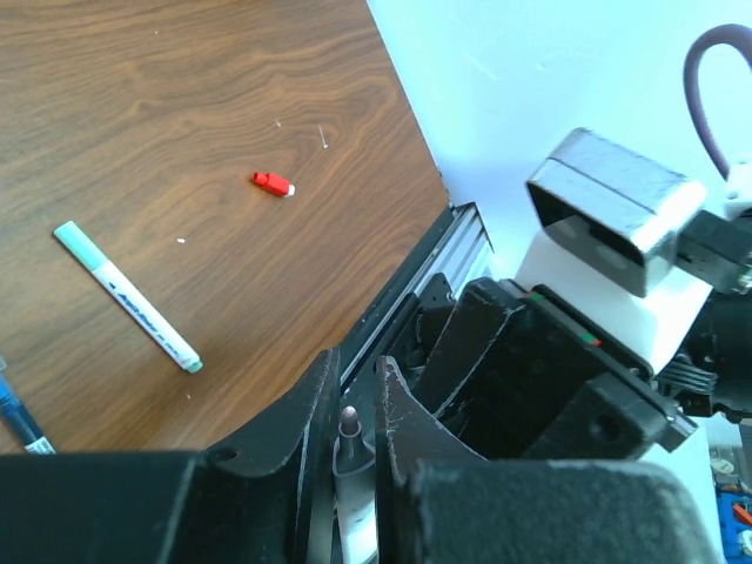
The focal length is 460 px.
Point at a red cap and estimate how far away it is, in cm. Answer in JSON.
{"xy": [272, 182], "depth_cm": 39.8}
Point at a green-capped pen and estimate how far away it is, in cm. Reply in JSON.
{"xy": [127, 296], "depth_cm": 28.7}
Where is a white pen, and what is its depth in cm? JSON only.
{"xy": [353, 476], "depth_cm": 12.4}
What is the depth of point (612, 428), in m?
0.136
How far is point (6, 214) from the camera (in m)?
0.250
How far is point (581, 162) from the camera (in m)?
0.132
